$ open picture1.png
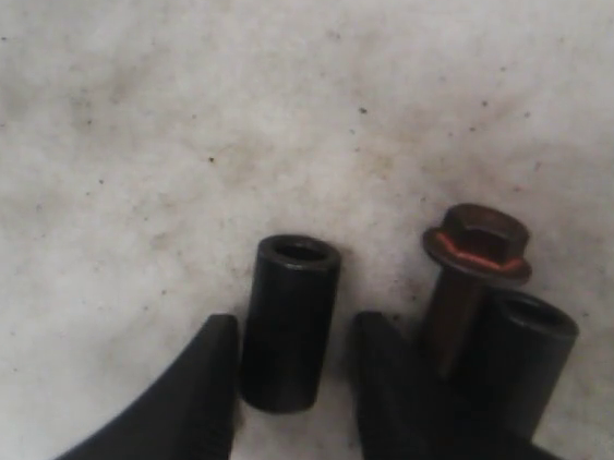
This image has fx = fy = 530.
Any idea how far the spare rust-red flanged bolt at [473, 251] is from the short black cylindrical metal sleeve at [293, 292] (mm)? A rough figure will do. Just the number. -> 34
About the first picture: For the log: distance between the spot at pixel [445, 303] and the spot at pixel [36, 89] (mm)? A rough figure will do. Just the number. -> 96
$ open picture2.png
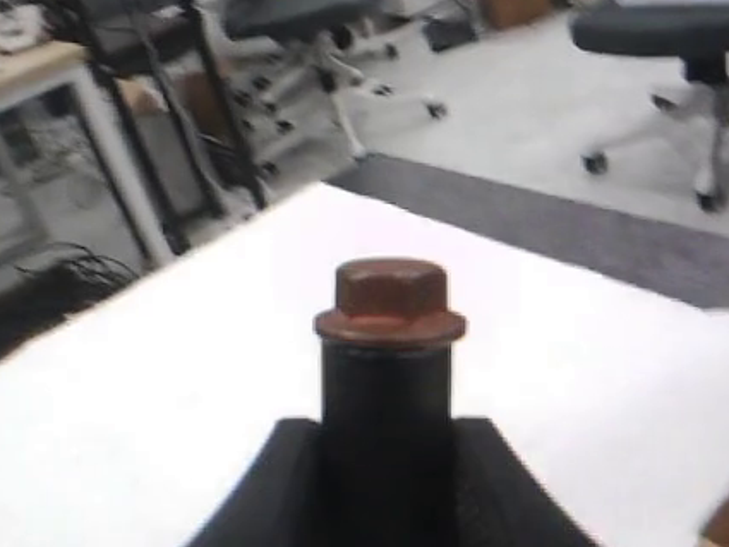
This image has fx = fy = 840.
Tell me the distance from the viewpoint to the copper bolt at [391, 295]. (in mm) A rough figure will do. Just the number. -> 107
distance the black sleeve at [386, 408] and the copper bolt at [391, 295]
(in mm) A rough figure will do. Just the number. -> 14
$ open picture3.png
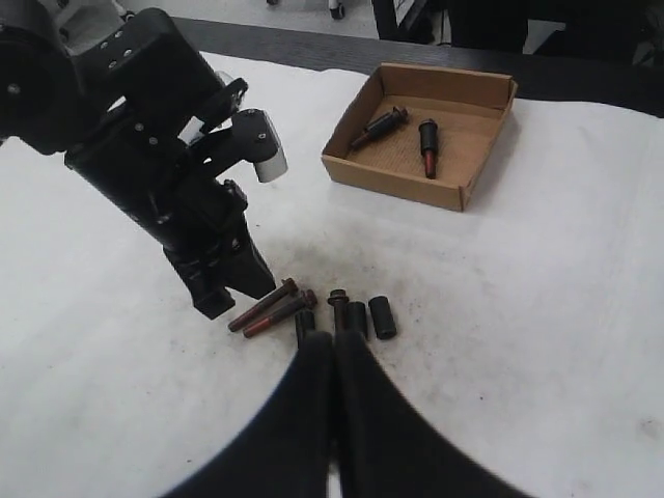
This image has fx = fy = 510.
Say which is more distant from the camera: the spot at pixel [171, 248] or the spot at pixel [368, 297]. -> spot at pixel [368, 297]
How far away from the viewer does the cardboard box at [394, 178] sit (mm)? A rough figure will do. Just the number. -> 497
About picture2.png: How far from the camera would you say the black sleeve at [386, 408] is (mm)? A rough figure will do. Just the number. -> 105
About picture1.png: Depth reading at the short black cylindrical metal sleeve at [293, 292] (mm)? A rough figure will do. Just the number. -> 103
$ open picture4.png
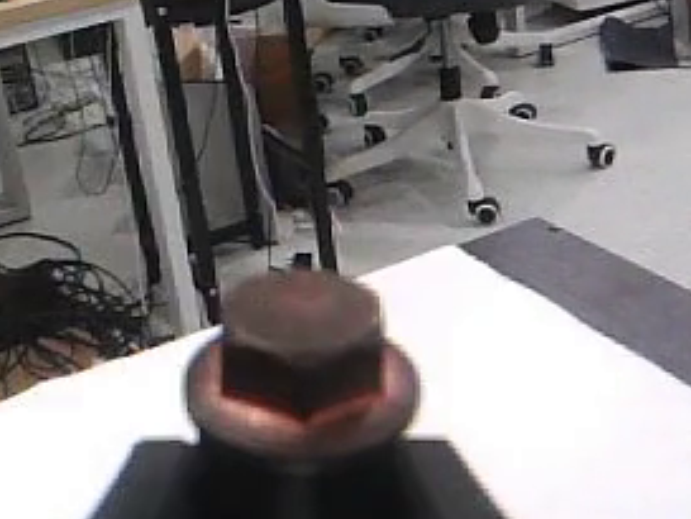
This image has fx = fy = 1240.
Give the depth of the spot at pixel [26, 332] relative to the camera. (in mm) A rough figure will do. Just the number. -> 2091
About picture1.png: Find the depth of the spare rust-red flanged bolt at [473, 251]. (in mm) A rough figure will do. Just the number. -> 96
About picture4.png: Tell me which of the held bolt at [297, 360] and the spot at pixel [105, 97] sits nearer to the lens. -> held bolt at [297, 360]
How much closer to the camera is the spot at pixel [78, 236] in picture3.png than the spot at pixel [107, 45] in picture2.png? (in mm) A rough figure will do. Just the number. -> 1441
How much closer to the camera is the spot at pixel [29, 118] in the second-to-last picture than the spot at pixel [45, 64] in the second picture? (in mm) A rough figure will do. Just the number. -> 1349
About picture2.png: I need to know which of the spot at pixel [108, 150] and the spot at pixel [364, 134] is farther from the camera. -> spot at pixel [364, 134]
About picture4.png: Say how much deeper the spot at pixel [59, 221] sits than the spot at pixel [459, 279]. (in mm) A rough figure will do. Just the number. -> 2061
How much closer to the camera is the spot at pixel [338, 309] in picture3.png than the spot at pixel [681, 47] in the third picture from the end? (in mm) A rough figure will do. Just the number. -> 1149
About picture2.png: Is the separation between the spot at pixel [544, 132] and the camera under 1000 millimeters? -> no
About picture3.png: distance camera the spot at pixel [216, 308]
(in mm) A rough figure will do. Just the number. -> 412
